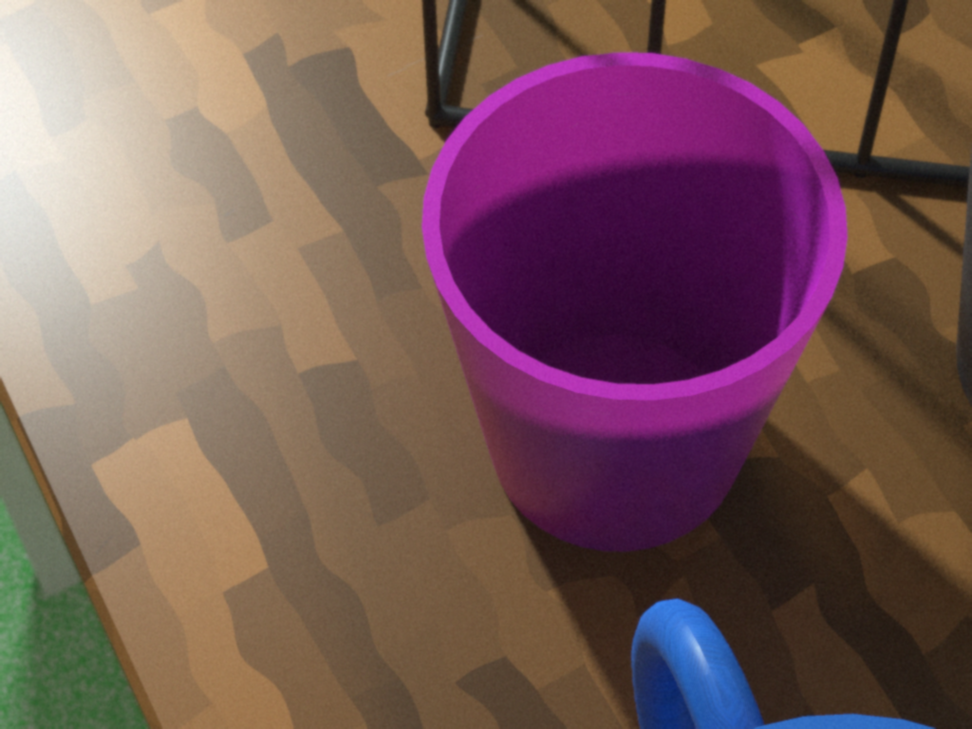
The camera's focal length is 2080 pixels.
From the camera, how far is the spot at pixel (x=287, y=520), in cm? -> 41.9 cm.
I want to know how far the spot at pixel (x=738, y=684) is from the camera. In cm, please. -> 31.5 cm.
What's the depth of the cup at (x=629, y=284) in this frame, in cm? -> 42.3 cm.
